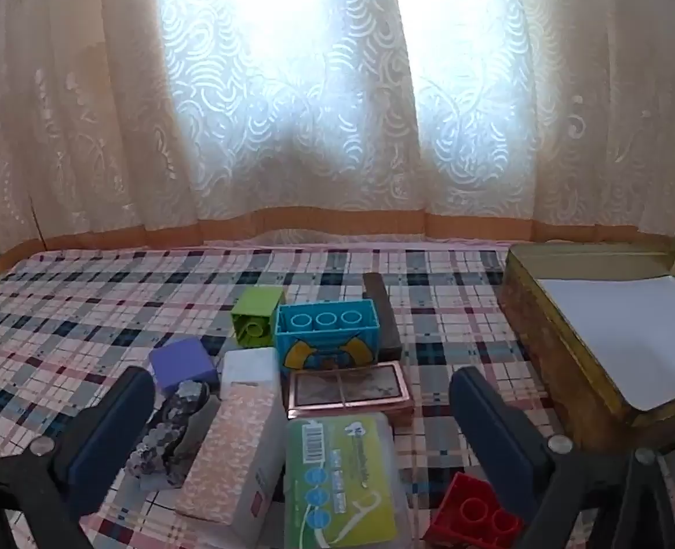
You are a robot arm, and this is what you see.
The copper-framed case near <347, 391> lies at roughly 20 cm from the camera.
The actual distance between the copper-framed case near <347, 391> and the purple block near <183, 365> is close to 11 cm.
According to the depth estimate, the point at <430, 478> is 16 cm from the camera.
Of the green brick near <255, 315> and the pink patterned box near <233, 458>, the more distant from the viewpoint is the green brick.
